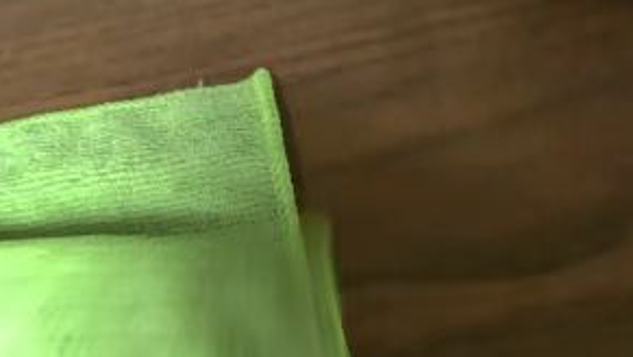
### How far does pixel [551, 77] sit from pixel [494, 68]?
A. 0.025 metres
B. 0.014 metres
B

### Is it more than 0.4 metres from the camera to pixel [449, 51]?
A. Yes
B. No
B

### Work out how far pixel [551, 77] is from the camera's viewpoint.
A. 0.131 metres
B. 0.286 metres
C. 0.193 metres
C

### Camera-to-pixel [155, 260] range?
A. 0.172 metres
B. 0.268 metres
A

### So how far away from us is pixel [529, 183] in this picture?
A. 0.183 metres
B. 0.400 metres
A

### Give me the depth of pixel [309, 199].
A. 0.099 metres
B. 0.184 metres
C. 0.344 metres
B

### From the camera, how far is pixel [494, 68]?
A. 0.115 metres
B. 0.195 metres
B

